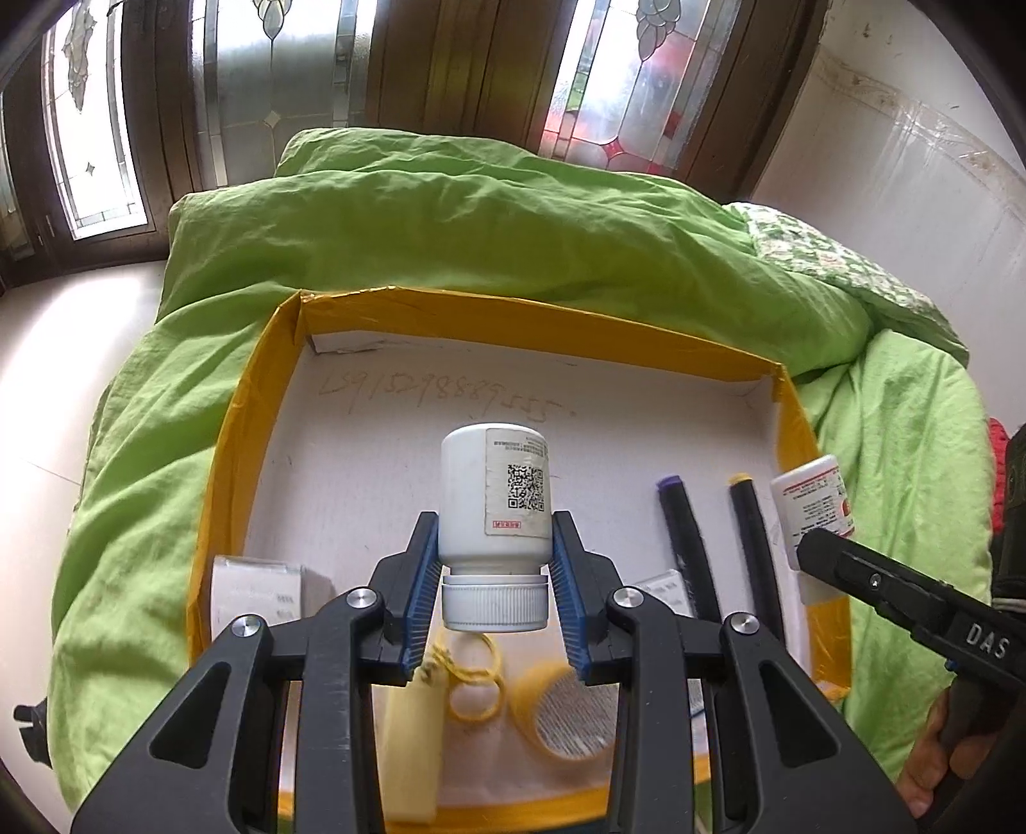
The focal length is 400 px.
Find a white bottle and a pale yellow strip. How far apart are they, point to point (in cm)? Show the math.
White bottle: pixel (492, 495), depth ~ 9.9 cm
Pale yellow strip: pixel (409, 745), depth ~ 8.6 cm
Difference in the image plane ~ 8.1 cm
Depth difference = 9.9 - 8.6 = 1.3 cm
Distance = sqrt(difference in the image plane**2 + depth difference**2) = sqrt(8.1**2 + 1.3**2) = 8.2 cm
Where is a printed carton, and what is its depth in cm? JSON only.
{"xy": [665, 587], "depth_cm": 13.8}
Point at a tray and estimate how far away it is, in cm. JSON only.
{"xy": [242, 449], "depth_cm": 13.8}
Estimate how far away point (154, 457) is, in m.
0.141
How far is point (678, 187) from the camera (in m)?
0.408
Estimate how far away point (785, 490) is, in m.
0.136
